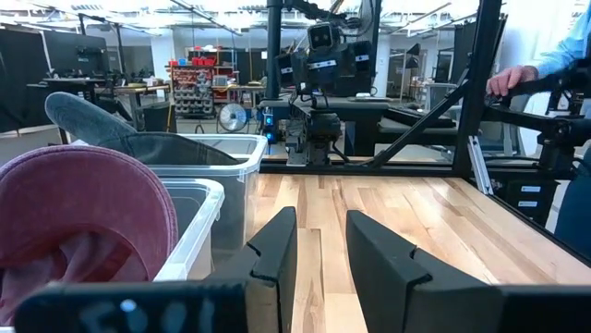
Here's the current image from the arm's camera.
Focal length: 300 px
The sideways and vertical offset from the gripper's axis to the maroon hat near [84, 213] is 17.7 cm left and 5.5 cm down.
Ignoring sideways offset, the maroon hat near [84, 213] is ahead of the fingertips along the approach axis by 10.8 cm.
